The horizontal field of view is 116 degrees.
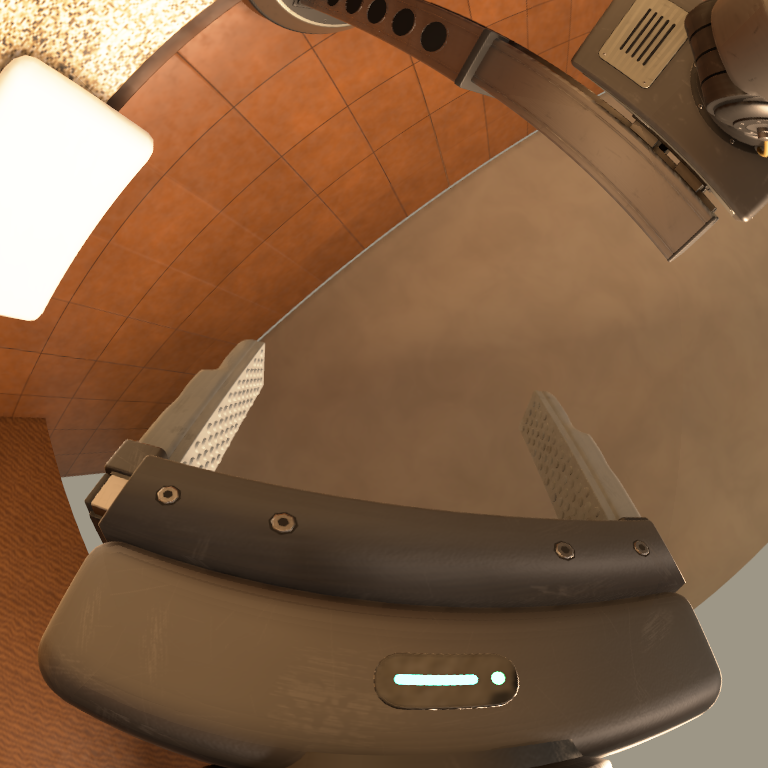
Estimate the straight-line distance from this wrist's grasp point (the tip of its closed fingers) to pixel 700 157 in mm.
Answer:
399

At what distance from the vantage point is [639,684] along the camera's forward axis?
0.04 metres

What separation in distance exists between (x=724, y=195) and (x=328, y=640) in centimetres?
45.8

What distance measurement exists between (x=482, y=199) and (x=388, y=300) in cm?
92.5

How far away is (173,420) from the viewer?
0.09 m

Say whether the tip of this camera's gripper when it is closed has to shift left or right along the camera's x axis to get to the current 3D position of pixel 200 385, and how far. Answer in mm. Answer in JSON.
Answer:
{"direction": "left", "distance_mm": 63}

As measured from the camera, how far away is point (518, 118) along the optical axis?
6.308 ft

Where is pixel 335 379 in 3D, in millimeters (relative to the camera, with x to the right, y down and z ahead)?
(-311, -29, 2431)

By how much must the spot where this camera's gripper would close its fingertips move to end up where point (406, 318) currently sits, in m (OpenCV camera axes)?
(0.132, -0.406, 2.171)

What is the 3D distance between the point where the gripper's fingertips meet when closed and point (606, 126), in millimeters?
494

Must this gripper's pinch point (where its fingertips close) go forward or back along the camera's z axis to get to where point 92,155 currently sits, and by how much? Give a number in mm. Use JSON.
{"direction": "forward", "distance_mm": 64}

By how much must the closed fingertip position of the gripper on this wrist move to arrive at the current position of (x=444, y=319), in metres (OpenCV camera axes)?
(0.358, -0.390, 2.102)

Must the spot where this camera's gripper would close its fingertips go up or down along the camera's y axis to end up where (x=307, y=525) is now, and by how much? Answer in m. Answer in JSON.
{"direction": "down", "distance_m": 0.021}

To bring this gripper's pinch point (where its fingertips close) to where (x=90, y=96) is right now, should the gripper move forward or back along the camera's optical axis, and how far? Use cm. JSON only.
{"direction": "forward", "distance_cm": 2.7}

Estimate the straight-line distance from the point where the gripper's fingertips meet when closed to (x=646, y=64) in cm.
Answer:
43.7

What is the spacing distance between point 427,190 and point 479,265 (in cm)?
59.0

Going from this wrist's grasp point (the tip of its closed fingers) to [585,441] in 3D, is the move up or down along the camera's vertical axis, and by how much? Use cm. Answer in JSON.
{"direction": "down", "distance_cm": 1.9}

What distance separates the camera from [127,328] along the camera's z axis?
1657 mm

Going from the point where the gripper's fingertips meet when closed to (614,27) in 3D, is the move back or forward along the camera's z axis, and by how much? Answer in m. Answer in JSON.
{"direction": "forward", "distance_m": 0.075}

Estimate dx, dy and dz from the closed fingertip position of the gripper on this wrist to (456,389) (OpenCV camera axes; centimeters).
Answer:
(41.9, 3.1, 205.2)
